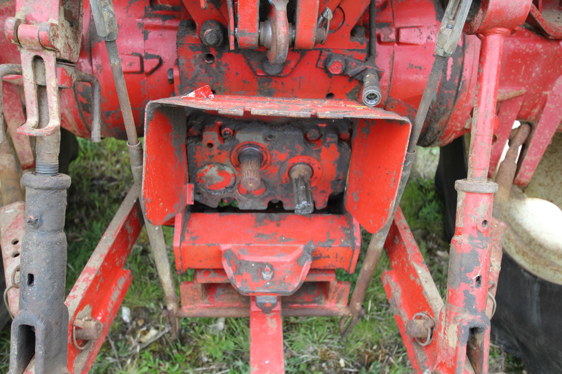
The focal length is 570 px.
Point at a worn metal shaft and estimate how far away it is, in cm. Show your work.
Position in the image: (136, 175)
Edges: (109, 40), (177, 334)
Size in the image = sqrt((177 - 109)^2 + (334 - 40)^2) = 302 px
True size ≈ 49.0 cm
Distance = focal length * true size / size in the image = 570 * 49.0 / 302 = 92.5 cm
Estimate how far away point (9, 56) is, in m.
0.995
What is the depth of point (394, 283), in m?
1.050
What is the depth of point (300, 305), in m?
1.142
